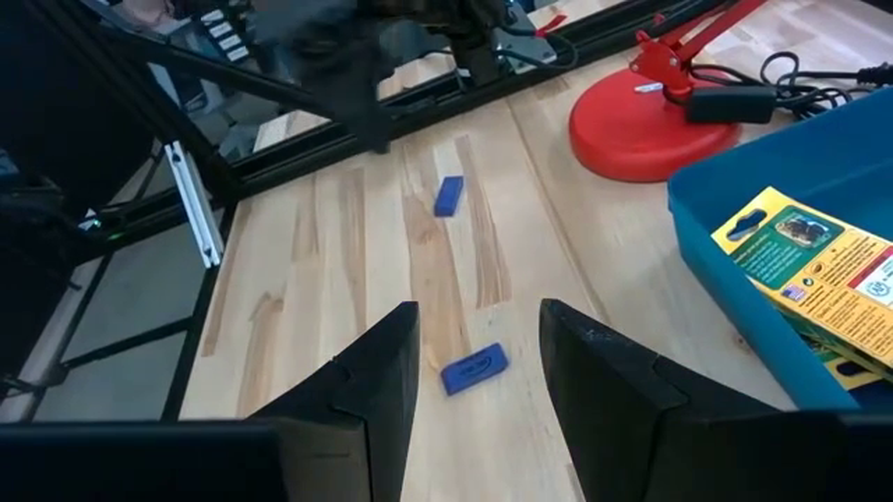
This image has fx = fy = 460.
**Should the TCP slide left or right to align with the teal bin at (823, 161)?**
right

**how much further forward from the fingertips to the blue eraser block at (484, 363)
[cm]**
18.3 cm

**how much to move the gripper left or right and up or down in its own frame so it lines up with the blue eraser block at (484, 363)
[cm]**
right 1.8 cm / down 13.6 cm

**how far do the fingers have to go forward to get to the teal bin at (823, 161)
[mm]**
219 mm

